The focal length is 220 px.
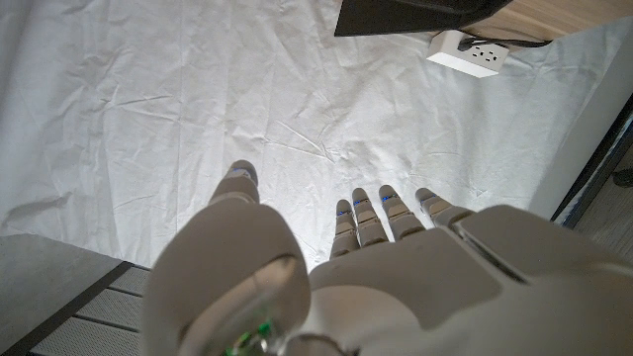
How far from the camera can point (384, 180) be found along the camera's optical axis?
61.1 cm

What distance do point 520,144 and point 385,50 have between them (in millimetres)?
401

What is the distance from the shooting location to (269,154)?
604mm

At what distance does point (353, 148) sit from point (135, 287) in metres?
1.72

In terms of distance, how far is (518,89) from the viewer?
20.65 inches

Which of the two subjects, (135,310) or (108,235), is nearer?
(108,235)

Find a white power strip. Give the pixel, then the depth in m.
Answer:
(470,54), 0.461 m

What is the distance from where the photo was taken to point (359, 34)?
275 millimetres

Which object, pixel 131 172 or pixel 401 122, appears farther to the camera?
pixel 131 172

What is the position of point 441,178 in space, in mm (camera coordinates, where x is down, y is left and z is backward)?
(-27, -343, -605)

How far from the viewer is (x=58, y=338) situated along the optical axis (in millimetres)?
1095

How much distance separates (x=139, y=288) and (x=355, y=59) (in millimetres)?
1818

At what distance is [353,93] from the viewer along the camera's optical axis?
1.825ft

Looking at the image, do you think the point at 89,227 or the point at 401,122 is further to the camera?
the point at 89,227

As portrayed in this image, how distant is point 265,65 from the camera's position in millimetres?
544

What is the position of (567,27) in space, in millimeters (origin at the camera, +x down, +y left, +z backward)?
(-235, -394, -346)

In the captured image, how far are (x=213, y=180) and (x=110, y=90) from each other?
12.71 inches

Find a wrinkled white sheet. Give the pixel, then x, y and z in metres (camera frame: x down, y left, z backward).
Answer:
(198,109), at (-0.194, 0.316, -0.580)

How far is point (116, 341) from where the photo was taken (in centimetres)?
115.6
